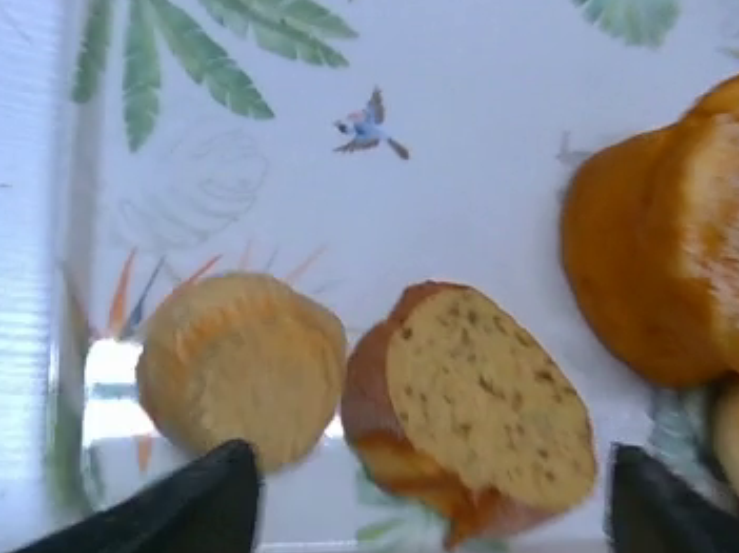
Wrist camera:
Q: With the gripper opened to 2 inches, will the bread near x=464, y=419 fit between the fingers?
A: no
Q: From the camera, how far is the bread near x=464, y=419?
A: The camera sees the bread near x=464, y=419 at a depth of 12.1 inches.
